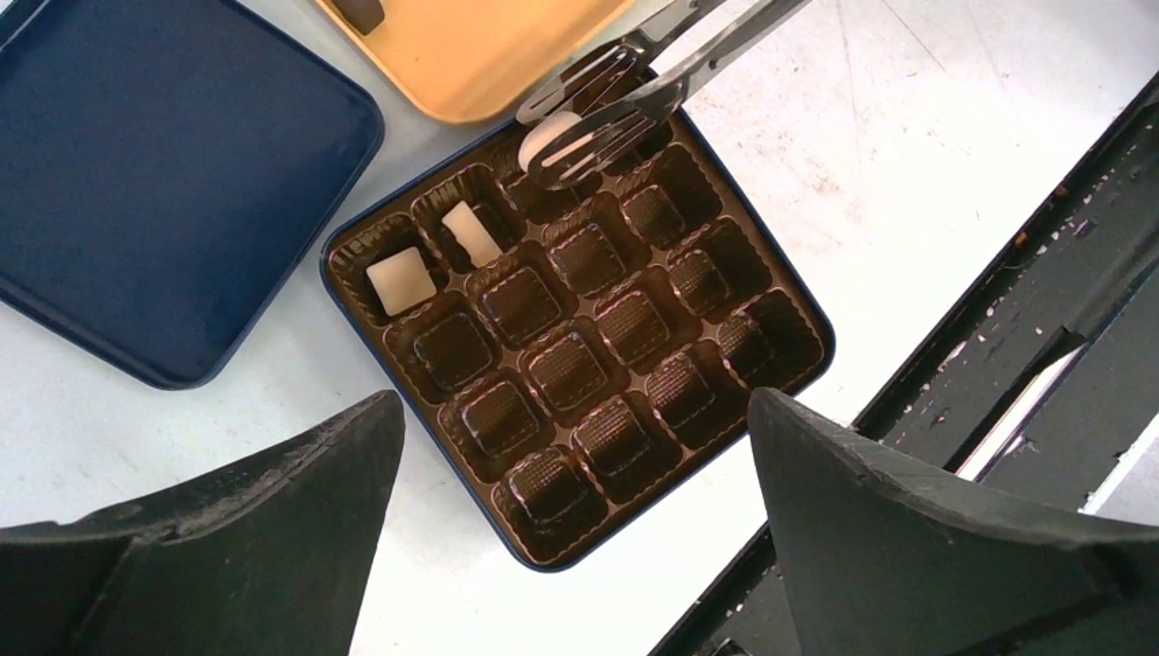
sensor-to-tray seen at (190, 140) distance	30.8 centimetres
width of the brown gridded insert in scene	18.1 centimetres
the yellow board seen at (465, 51) to the tray seen at (190, 140) straight line	15.4 centimetres
